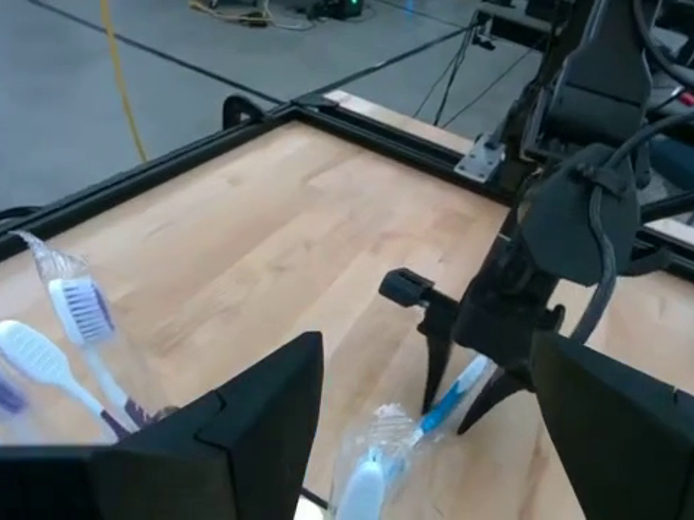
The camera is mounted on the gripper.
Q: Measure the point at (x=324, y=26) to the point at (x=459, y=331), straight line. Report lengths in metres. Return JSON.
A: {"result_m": 4.782}
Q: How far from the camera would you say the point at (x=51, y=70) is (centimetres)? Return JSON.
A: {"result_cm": 283.8}
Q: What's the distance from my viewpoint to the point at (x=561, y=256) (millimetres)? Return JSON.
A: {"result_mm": 251}
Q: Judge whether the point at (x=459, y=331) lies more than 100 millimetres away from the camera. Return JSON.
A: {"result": true}
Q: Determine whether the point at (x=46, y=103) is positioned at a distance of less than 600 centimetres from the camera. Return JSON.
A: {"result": true}
